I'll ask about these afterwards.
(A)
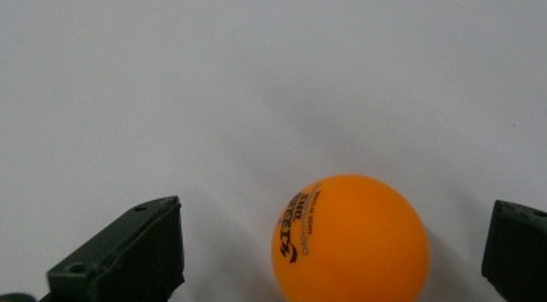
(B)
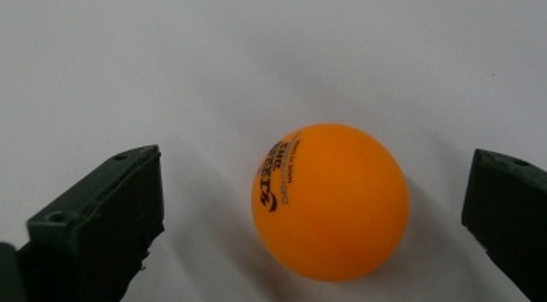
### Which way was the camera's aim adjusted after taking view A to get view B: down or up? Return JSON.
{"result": "down"}

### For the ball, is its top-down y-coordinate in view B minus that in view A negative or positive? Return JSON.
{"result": "negative"}

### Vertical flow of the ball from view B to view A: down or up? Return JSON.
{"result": "down"}

